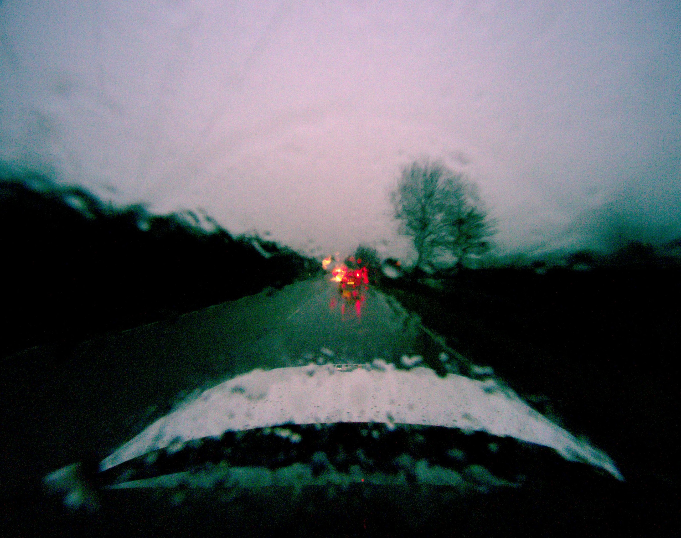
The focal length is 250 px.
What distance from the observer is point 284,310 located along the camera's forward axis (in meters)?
9.75

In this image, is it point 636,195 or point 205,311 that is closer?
point 636,195

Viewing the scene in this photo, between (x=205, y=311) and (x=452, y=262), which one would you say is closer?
(x=205, y=311)

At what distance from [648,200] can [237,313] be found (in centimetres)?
1152

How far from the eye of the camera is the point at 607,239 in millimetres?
5988

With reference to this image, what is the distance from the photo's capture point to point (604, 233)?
5.94 meters

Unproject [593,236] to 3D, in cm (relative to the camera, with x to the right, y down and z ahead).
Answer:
(598, -73, 615)

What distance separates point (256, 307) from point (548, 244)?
11317 mm

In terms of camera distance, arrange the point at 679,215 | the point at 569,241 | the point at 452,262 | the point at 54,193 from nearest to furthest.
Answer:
1. the point at 679,215
2. the point at 569,241
3. the point at 54,193
4. the point at 452,262

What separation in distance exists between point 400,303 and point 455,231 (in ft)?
30.0

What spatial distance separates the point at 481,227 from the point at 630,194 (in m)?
10.5

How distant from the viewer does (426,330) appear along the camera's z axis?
6.39 meters

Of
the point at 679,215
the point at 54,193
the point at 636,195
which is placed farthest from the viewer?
the point at 54,193

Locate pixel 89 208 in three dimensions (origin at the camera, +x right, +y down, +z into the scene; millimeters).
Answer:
(-10900, -2466, 10874)

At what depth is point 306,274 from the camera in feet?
149

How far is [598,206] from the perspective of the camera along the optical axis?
5863mm

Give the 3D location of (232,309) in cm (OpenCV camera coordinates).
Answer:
(-443, 163, 1002)

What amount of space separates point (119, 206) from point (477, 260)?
18524 millimetres

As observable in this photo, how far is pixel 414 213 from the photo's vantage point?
83.4 feet

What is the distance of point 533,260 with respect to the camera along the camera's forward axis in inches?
409

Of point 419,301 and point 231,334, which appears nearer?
point 231,334

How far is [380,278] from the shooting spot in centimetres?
4057

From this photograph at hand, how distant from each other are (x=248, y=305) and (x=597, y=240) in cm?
1172
